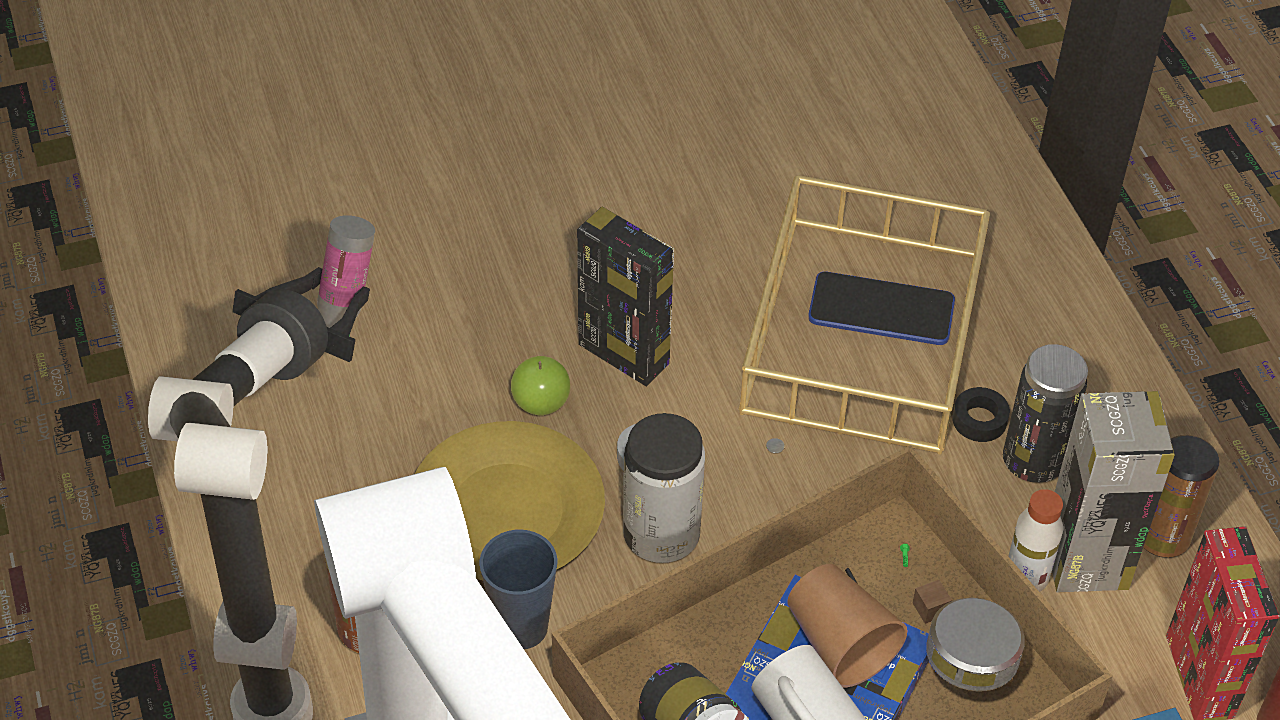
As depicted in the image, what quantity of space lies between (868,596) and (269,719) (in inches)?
21.44

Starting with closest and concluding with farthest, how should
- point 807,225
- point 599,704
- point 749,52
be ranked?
point 599,704 < point 807,225 < point 749,52

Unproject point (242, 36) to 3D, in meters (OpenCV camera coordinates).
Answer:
(-0.461, -0.376, 2.579)

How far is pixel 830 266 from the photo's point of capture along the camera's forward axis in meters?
2.369

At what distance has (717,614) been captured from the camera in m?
2.089

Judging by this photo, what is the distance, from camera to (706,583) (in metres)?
2.079

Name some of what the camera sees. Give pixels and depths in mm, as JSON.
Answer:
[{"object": "box", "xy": [1221, 624], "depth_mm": 1930}, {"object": "cup", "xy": [845, 624], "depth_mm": 1957}]

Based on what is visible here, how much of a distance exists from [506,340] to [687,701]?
1.723ft

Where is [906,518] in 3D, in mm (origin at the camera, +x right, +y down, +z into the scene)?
(259, 154, 2161)

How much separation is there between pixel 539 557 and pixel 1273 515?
1.670 m

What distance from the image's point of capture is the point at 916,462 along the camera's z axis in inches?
83.46

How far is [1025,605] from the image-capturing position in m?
2.048

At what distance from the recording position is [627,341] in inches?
87.77

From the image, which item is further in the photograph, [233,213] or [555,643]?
[233,213]

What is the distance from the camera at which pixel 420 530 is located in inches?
55.97

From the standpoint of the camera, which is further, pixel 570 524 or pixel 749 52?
pixel 749 52

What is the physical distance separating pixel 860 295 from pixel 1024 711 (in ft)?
1.667

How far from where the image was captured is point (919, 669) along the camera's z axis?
79.59 inches
